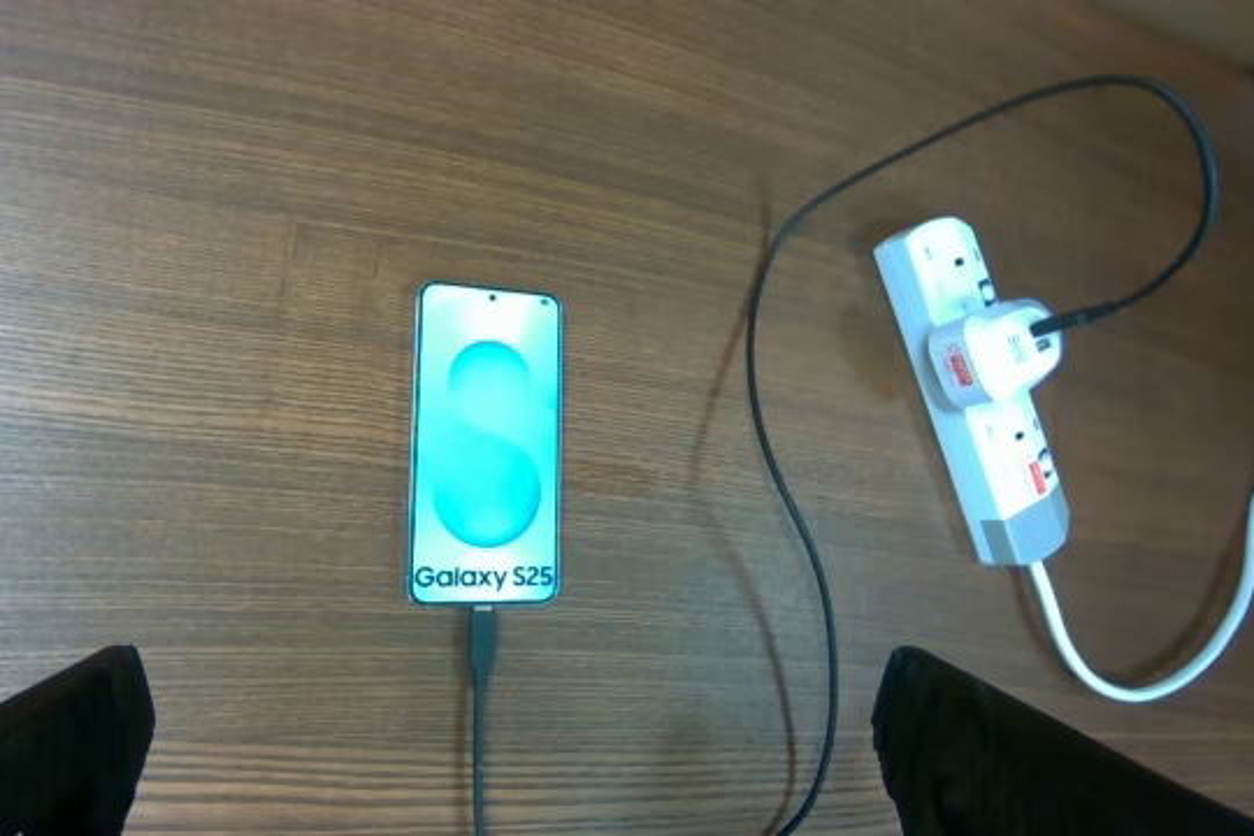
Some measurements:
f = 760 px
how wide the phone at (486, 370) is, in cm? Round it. 7cm
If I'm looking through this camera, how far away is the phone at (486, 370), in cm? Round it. 35cm
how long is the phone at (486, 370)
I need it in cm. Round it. 14cm
